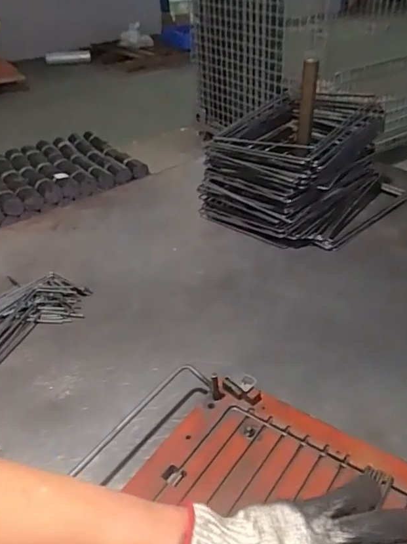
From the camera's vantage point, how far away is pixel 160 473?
434 millimetres

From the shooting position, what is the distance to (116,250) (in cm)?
80.0

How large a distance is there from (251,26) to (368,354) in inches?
92.71

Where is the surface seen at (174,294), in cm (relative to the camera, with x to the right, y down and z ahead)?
(-4.0, 3.1, 67.6)

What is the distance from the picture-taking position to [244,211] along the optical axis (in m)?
0.784

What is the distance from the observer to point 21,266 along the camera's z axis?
793 millimetres

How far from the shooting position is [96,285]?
0.709m

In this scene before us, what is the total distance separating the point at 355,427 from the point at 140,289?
35.7 cm

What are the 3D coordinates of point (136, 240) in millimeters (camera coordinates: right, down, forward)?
(-112, -52, 822)

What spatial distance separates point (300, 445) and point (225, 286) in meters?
0.273

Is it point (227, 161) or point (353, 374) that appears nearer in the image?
point (353, 374)

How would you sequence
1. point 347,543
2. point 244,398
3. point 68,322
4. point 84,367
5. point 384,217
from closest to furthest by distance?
1. point 347,543
2. point 244,398
3. point 84,367
4. point 68,322
5. point 384,217

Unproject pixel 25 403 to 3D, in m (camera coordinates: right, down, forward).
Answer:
(-0.192, 0.143, 0.527)

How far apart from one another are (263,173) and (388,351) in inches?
13.26

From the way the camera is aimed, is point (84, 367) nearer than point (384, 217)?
Yes

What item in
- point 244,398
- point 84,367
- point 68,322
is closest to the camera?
point 244,398

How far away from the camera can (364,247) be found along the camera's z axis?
73.1 centimetres

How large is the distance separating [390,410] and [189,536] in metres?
0.259

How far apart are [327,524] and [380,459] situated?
96 mm

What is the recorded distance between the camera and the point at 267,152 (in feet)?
2.395

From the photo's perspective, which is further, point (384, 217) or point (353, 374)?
point (384, 217)

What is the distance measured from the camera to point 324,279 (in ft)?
2.170

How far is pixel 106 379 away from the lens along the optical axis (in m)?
0.554
